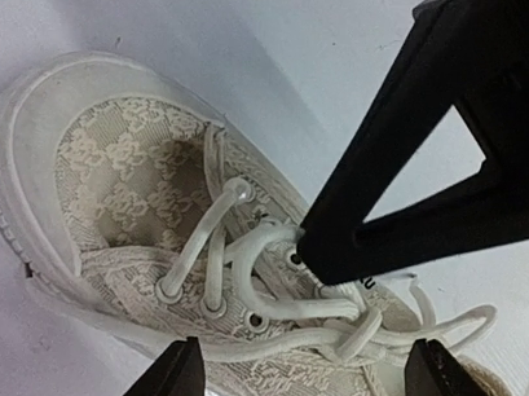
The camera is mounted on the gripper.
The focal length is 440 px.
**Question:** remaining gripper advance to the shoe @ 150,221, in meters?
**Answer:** Still 0.060 m.

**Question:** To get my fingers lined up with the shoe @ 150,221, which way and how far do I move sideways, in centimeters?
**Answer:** Around 5.9 cm left.

